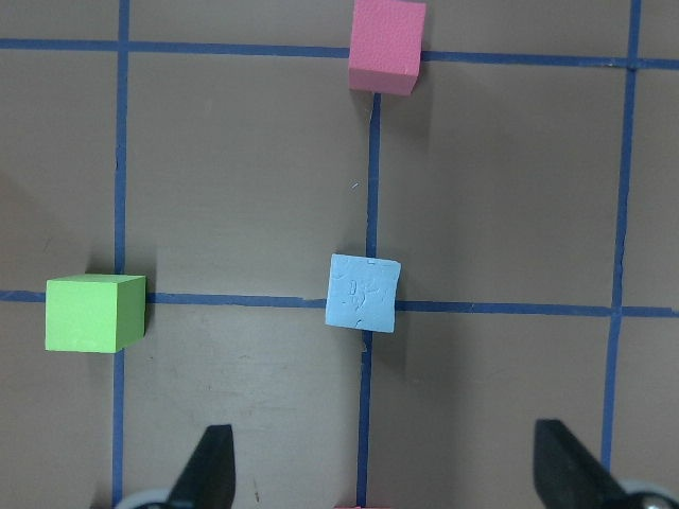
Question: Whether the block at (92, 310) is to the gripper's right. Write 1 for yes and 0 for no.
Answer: 0

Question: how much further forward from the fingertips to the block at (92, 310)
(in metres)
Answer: Approximately 0.252 m.

